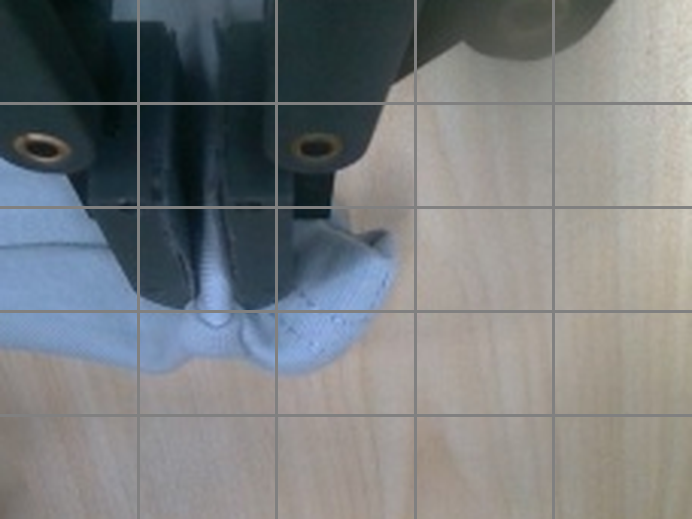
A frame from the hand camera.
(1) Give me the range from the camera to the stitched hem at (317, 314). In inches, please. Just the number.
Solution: 4.0
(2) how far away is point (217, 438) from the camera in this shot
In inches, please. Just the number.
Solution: 5.3
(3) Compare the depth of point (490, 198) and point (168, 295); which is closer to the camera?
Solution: point (168, 295)
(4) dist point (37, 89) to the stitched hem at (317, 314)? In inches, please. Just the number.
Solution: 2.2
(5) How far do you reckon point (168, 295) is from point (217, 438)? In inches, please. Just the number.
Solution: 2.0
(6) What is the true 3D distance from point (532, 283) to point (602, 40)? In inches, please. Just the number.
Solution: 1.7
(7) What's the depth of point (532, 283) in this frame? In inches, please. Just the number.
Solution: 5.0
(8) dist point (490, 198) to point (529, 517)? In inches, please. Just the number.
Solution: 3.1
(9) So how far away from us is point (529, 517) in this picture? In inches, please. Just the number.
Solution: 6.0
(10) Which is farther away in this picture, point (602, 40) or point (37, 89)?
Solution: point (602, 40)
